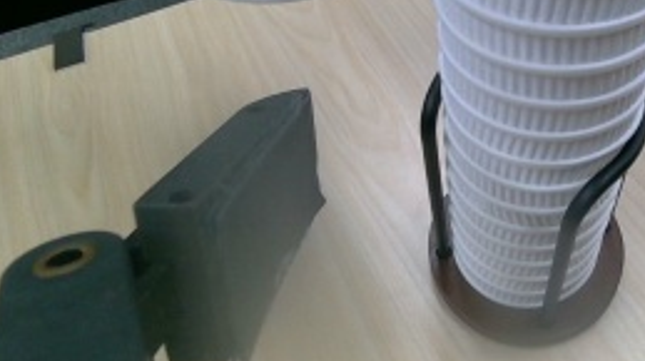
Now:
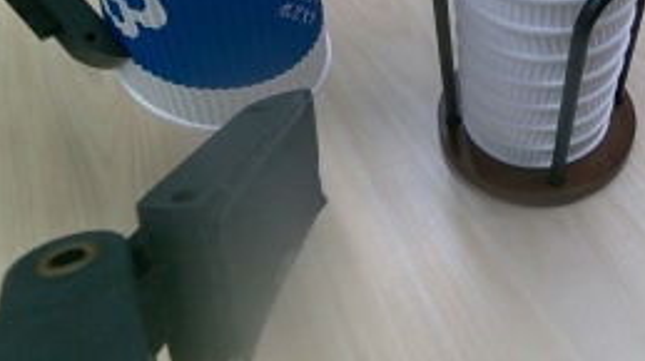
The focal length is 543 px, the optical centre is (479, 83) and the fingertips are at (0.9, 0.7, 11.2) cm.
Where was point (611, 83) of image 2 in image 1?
[603, 218]
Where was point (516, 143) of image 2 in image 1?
[507, 280]
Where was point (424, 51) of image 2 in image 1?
[414, 167]
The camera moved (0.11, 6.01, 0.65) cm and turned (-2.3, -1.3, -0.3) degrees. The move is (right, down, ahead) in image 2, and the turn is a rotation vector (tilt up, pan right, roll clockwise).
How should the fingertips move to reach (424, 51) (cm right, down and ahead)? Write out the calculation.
In image 1: (414, 167)
Lens distortion: small
With the camera's turn undone = (414, 167) rotated by (2.3, 1.3, 0.3) degrees = (426, 144)
Parallax in y = 144 − 51 = 93 px
Pixels from centre = 144 − 83 = 61 px
Depth = (focal length × move down − pixels from centre × move ahead) / parallax = (543 × 6.01 − 61 × 0.65) / 93 = (3263.43 − 39.65) / 93 = 3223.78 / 93 = 34.7 cm
Right of the camera = (x − centre x) × depth / focal length = (424 − 479) × 34.7 / 543 = -3.5 cm
Down from the camera = (y − centre y) × depth / focal length = (51 − 83) × 34.7 / 543 = -2.0 cm
Offset = (right, down, depth) − fingertips = (-3.5, -2.0, 34.7) − (0.9, 0.7, 11.2) = (-4.4, -2.7, 23.5) cm
Between the fingers? no
